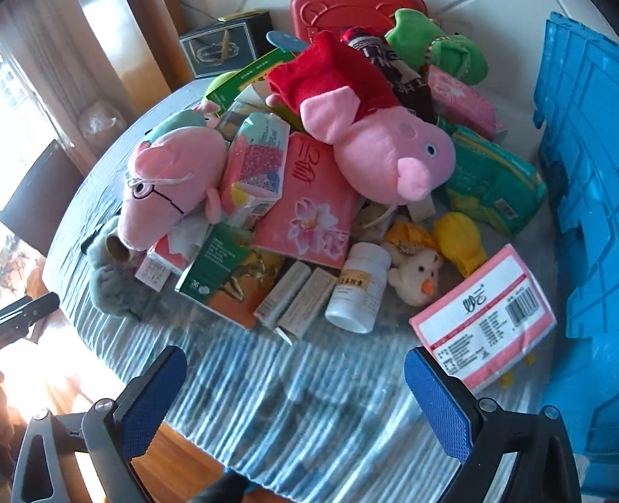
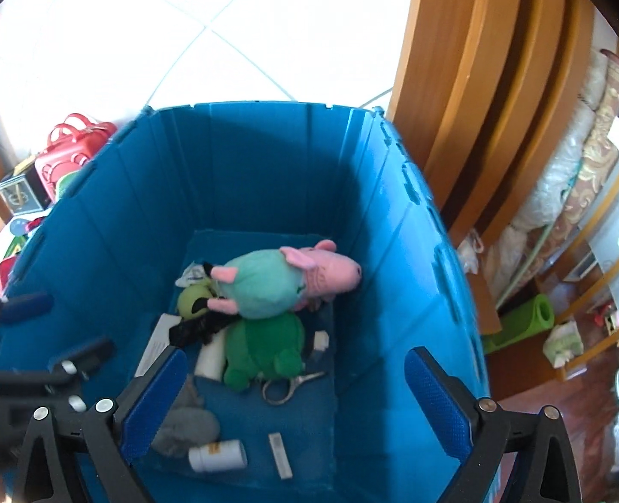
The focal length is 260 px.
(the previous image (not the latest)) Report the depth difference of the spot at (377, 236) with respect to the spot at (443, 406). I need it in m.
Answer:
Roughly 0.198m.
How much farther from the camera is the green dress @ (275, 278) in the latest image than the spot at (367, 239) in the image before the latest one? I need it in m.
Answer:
0.042m.
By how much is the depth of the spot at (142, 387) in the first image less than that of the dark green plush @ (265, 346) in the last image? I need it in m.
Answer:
0.266m.
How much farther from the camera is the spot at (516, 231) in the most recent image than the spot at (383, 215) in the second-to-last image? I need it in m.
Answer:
0.436m.
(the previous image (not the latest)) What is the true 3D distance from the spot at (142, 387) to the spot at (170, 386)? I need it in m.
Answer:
Roughly 0.017m.
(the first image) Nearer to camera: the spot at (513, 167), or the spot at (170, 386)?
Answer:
The spot at (170, 386).
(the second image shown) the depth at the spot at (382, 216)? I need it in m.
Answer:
Roughly 0.314m.
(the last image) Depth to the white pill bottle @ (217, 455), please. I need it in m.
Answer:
Roughly 0.264m.
